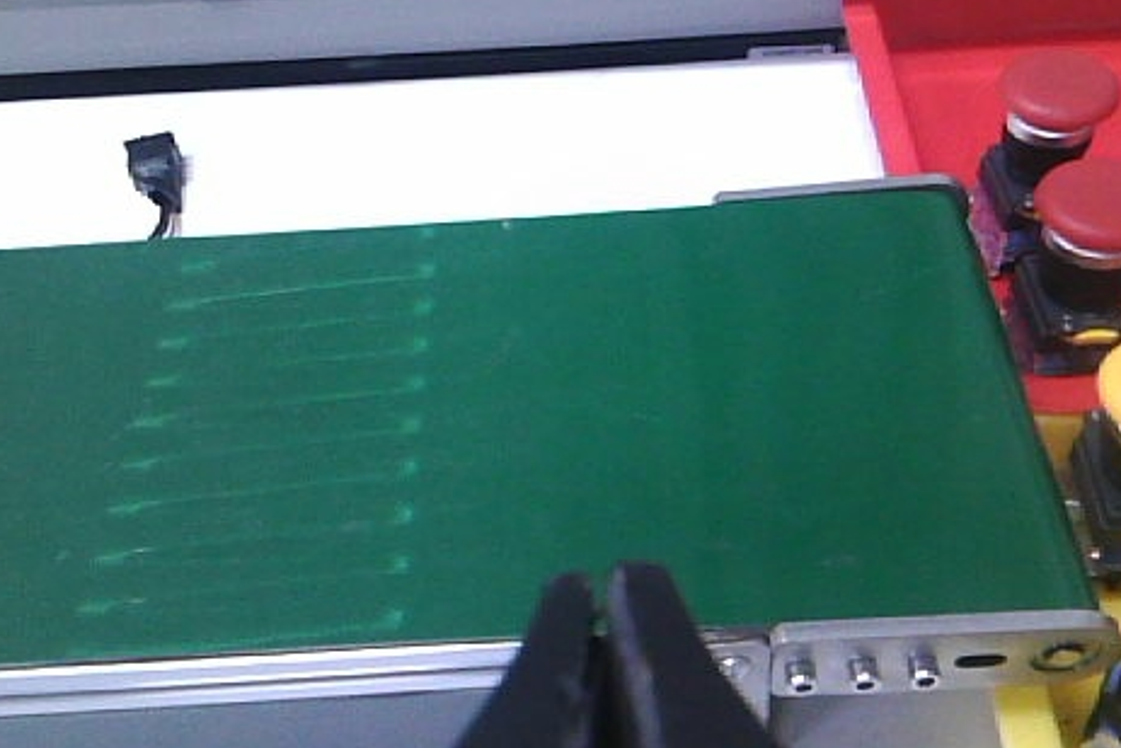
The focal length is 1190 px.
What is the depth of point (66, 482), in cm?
31.9
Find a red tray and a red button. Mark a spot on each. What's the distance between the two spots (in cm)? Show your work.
Red tray: pixel (938, 20), depth ≈ 52.3 cm
Red button: pixel (1056, 88), depth ≈ 39.3 cm
Difference in the image plane ≈ 5.7 cm
Depth difference = 52.3 − 39.3 = 13.0 cm
Straight-line distance = √(difference in the image plane² + depth difference²) = √(5.7² + 13.0²) = 14.2 cm
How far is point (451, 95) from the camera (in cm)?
54.0
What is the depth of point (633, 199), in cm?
48.6
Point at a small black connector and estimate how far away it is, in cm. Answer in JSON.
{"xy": [158, 177], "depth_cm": 49.8}
